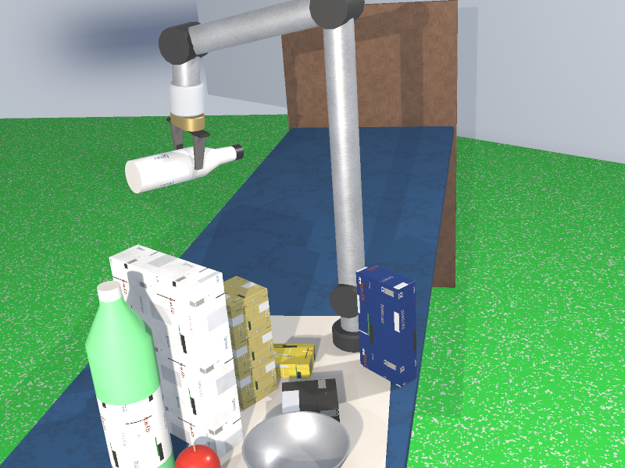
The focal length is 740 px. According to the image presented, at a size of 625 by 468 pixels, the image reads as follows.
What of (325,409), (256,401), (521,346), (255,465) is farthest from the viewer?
(521,346)

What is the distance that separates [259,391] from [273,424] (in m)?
0.123

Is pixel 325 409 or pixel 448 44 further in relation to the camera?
pixel 448 44

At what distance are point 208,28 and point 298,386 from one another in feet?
2.003

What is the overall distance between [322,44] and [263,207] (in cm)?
87.5

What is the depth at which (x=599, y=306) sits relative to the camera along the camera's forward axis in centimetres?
274.0

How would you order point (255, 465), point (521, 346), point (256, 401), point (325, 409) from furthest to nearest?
1. point (521, 346)
2. point (256, 401)
3. point (325, 409)
4. point (255, 465)

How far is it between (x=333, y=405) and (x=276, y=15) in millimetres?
620

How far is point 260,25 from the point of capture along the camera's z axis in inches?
46.75

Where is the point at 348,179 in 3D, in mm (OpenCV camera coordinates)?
(59, -90, 1232)

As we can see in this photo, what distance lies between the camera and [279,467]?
107.3cm

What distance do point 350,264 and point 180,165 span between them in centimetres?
35.7

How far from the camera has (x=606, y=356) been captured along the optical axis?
7.993ft

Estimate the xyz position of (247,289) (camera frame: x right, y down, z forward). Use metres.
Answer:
(-0.104, 0.089, 1.182)

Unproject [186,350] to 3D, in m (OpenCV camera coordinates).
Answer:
(-0.179, 0.166, 1.054)

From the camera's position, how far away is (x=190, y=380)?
1.075m

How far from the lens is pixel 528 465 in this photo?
199.4 cm

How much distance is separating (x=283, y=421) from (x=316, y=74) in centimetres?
182.4

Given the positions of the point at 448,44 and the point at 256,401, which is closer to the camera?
the point at 256,401

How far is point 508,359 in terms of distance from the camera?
2458mm

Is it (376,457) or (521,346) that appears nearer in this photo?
(376,457)

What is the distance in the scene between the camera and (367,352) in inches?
50.46

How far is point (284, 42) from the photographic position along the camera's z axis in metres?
2.697
